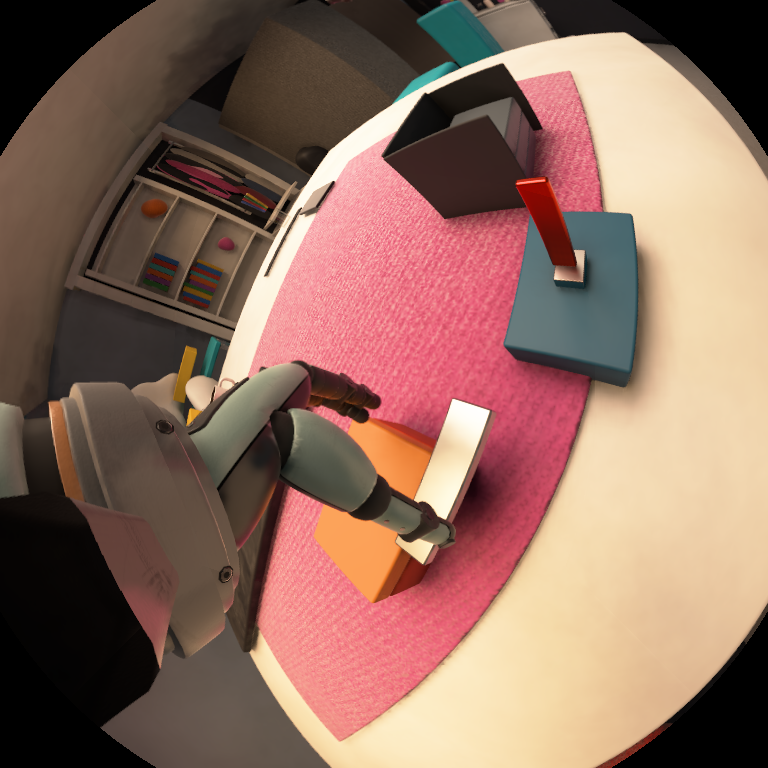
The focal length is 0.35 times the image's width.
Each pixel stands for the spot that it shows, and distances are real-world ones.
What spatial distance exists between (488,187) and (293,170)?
367.5cm

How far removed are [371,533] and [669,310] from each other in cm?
30.2

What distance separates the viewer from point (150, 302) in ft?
6.01

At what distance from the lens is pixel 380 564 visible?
0.17 meters

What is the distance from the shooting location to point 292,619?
329mm

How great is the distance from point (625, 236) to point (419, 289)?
23.7cm

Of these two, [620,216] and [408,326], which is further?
[408,326]

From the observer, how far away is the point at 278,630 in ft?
1.15

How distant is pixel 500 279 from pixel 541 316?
0.282ft

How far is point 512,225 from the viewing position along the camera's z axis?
0.24m

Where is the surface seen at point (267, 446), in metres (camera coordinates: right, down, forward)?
(-0.031, 0.016, 0.065)

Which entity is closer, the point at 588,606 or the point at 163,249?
the point at 588,606

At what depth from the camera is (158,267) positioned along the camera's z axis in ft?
5.93

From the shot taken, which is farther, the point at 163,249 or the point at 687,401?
the point at 163,249

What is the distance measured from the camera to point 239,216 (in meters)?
2.30

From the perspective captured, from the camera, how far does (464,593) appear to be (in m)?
0.18

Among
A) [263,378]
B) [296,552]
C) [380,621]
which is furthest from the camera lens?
[296,552]

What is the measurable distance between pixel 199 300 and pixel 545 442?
9.784ft

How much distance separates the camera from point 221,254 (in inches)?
89.77

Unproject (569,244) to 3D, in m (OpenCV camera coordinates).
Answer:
(0.119, -0.090, 0.128)

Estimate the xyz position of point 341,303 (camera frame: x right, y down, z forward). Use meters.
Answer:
(-0.072, -0.136, 0.438)

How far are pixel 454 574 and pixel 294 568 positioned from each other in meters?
0.30

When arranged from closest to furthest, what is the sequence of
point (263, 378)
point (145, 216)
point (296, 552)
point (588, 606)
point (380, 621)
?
point (263, 378), point (588, 606), point (380, 621), point (296, 552), point (145, 216)
